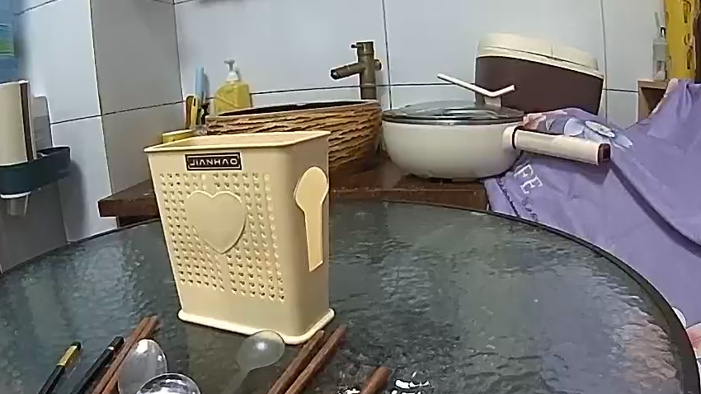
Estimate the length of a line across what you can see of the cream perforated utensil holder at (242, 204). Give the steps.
True span ≈ 13.8 cm
Opposite edges: (166, 243), (327, 236)
Span in the image = √((327 - 166)² + (243 - 236)²) = 161 px
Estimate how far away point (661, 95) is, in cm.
101.0
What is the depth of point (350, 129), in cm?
97.8
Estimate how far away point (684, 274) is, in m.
0.566
